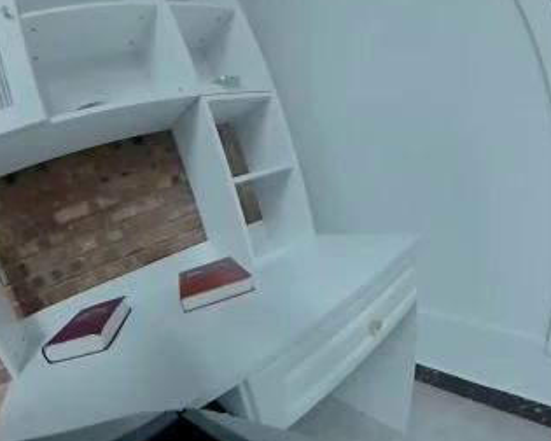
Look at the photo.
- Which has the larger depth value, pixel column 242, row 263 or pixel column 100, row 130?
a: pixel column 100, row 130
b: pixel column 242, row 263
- b: pixel column 242, row 263
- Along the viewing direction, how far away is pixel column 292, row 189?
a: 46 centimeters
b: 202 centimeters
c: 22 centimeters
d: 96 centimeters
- d: 96 centimeters
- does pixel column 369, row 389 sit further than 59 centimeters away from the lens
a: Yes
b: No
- a: Yes
